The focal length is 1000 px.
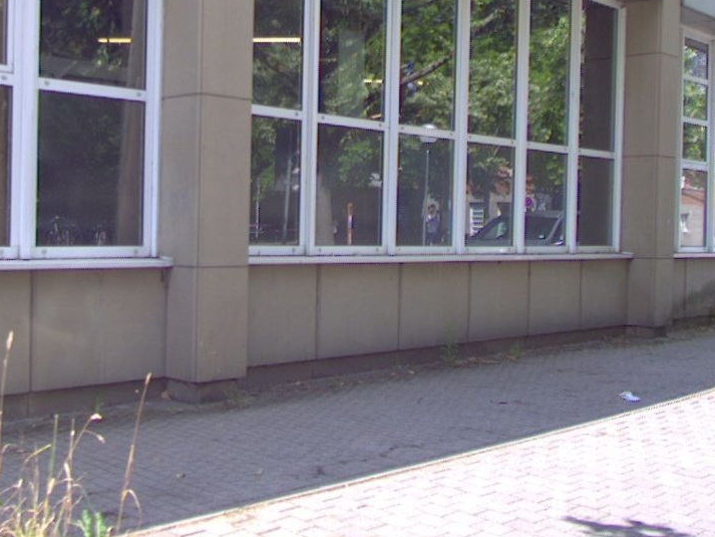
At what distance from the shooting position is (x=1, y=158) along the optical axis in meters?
6.64

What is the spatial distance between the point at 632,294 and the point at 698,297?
2013 mm

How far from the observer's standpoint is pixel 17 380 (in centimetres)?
648

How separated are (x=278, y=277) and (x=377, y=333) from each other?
1.45 meters

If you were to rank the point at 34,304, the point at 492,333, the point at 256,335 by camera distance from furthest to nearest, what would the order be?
1. the point at 492,333
2. the point at 256,335
3. the point at 34,304

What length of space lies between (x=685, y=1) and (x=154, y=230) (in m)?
8.68

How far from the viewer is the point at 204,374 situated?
7.33m

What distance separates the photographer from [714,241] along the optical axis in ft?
51.5

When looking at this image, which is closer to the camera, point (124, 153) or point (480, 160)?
point (124, 153)

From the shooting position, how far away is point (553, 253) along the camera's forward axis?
38.7 feet

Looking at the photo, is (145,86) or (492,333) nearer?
(145,86)

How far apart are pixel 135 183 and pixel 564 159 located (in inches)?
251

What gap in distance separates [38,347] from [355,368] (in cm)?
347

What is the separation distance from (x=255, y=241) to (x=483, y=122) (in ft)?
18.7

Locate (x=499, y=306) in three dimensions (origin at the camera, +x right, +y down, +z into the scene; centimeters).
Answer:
(147, 39, 1109)

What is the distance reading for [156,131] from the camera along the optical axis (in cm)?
749

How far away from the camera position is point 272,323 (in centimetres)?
836

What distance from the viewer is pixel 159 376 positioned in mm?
7525

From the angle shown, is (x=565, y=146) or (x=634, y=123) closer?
(x=565, y=146)

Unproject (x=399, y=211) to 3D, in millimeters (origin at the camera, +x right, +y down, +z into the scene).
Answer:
(377, -529, 9772)

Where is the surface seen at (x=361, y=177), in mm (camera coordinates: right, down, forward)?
(18, -826, 9420)

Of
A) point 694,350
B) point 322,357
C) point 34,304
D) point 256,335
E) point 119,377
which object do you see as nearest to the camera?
point 34,304

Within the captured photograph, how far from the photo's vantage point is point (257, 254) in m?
8.18
